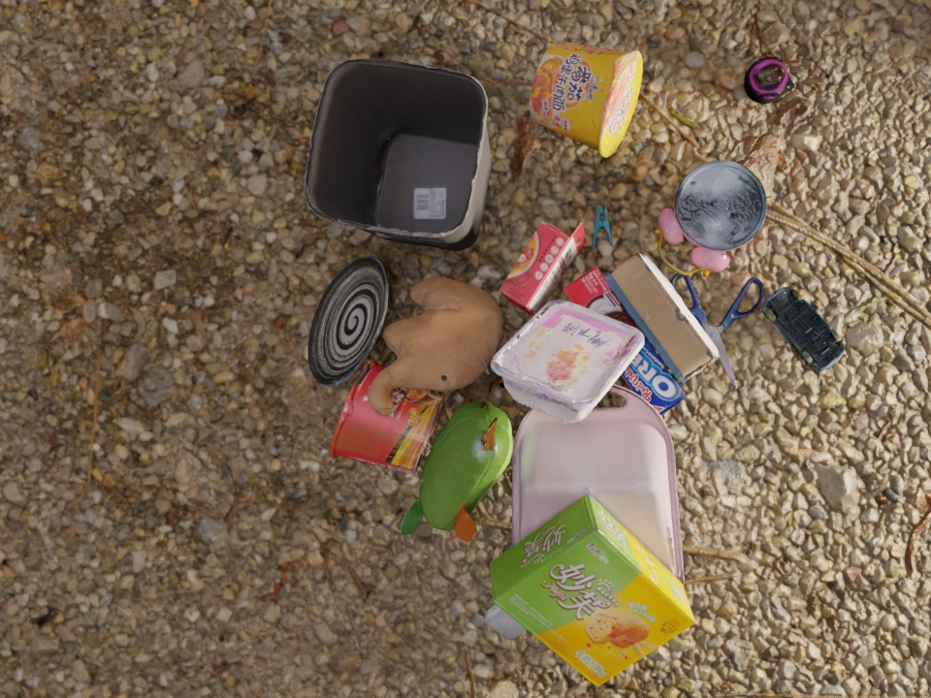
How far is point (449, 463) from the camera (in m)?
1.064
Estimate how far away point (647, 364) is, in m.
1.129
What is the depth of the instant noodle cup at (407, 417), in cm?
114.6
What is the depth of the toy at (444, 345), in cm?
111.8
